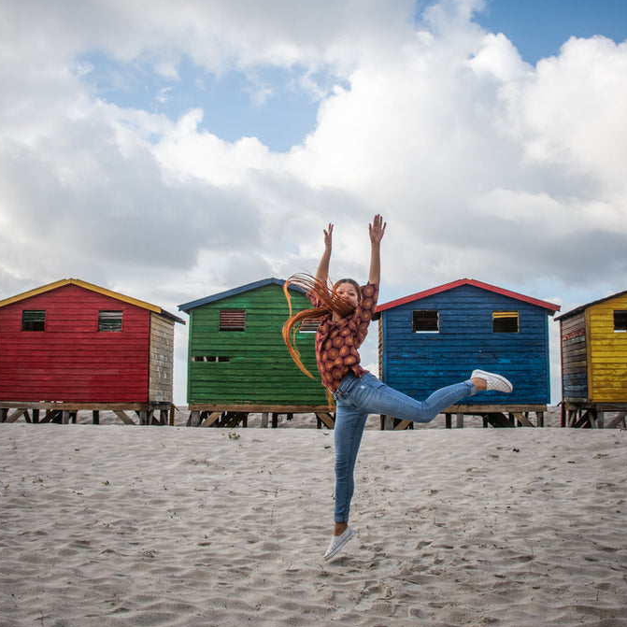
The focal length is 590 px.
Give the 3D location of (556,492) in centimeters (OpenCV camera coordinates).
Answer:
(356, 263, 871)

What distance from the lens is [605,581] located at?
493 centimetres

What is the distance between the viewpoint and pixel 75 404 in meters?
18.5

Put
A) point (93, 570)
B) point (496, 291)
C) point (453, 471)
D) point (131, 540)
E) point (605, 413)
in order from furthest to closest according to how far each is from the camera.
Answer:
point (605, 413), point (496, 291), point (453, 471), point (131, 540), point (93, 570)

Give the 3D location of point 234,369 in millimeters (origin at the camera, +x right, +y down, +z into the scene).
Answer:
(-2384, 1685, 17814)

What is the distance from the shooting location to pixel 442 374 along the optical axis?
17.3 metres

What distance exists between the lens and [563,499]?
8.29 m

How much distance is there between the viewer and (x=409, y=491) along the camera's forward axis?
859 centimetres

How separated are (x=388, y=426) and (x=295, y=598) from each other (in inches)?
521

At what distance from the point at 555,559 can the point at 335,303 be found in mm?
3297

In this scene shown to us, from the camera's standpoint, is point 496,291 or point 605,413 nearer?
point 496,291

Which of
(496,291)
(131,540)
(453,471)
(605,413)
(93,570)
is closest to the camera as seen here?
(93,570)

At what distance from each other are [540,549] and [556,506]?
7.16ft

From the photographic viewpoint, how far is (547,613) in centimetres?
423

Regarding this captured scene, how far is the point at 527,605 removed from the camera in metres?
4.39

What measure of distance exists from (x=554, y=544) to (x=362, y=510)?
2334 mm

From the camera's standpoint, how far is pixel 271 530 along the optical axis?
258 inches

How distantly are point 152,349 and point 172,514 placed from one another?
12.2 m

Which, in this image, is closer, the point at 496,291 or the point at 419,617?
the point at 419,617

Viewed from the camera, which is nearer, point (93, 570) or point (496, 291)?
point (93, 570)

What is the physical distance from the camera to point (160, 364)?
1971 cm

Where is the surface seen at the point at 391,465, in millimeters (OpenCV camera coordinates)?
(1368, 2688, 10483)

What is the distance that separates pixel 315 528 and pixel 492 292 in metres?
12.6
